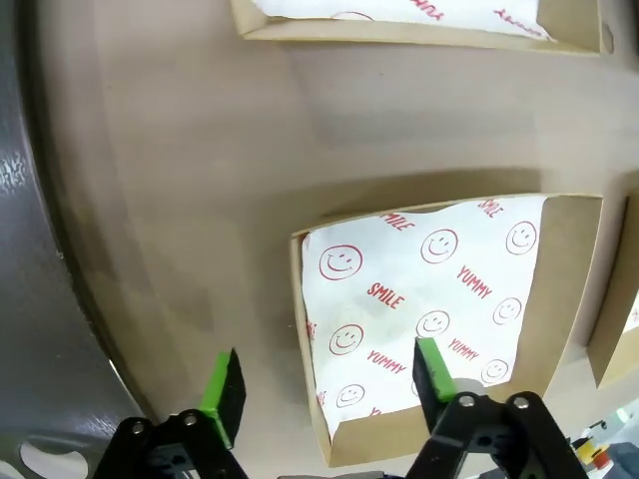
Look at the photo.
- If you measured from the camera, would the spot at pixel <466, 79> or the spot at pixel <496, 307> be closer? Answer in a sentence.
- Between the spot at pixel <466, 79> and the spot at pixel <496, 307>, the one that comes first in depth is the spot at pixel <466, 79>.
- Answer this for the image: the spot at pixel <223, 454> closer to the camera than the spot at pixel <75, 49>? (Y/N)
- Y
- Am I right that the spot at pixel <136, 22> is closer to the camera than the spot at pixel <64, 286>, or not? (Y/N)
- Y
- does the spot at pixel <603, 126> sit further than 61 millimetres away from the lens
(Y/N)
- Y
- Estimate, in the real 3D scene, the distance from the spot at pixel <64, 286> to the spot at pixel <466, 79>. Answer in a sentence.
- Measured in 3D, the distance from the spot at pixel <64, 286> to the spot at pixel <466, 79> is 200 millimetres.
- Find the real distance, not the image one, between the spot at pixel <496, 307> and the spot at pixel <136, 22>. Reply in plain English.
- Straight-line distance, the spot at pixel <496, 307> to the spot at pixel <136, 22>: 213 millimetres.
